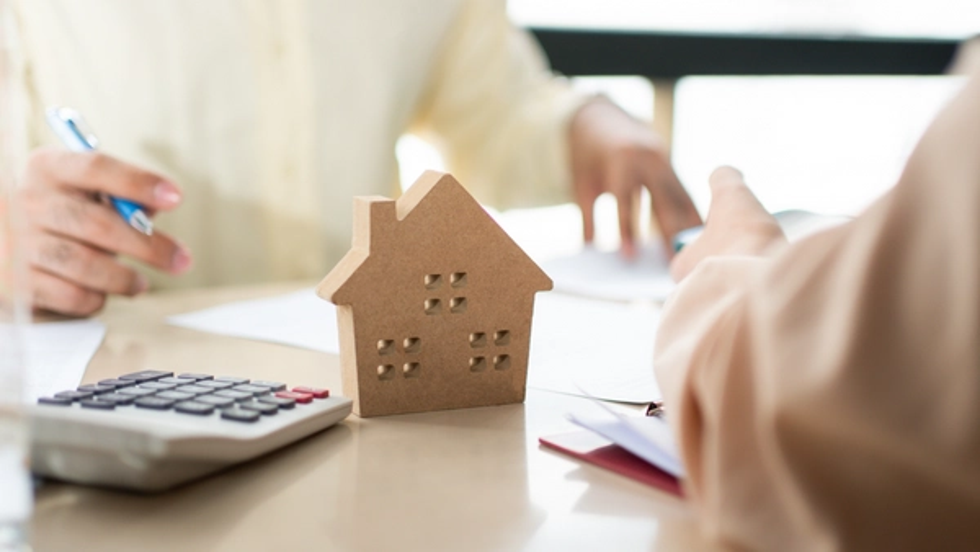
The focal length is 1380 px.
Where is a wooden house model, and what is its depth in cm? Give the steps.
Position in the image: (432, 302)
Endpoints: (422, 175), (441, 407)
Size in pixels = √((441 − 422)² + (407 − 175)²) = 233 px
Real size ≈ 11.6 cm
Depth = focal length × real size ÷ size in pixels = 1380 × 11.6 ÷ 233 = 68.7 cm
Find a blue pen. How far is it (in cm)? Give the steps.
Position in the image: (89, 144)
Endpoints: (54, 108), (149, 234)
Size in pixels = √((149 − 54)² + (234 − 108)²) = 158 px
Real size ≈ 10.9 cm
Depth = focal length × real size ÷ size in pixels = 1380 × 10.9 ÷ 158 = 95.2 cm
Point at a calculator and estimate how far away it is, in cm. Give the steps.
Position in the image: (169, 427)
Endpoints: (31, 443), (348, 407)
Size in pixels = √((348 − 31)² + (443 − 407)²) = 319 px
Real size ≈ 13.8 cm
Depth = focal length × real size ÷ size in pixels = 1380 × 13.8 ÷ 319 = 59.7 cm
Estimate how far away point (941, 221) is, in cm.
49.3
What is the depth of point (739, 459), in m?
0.52
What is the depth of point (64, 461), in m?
0.59
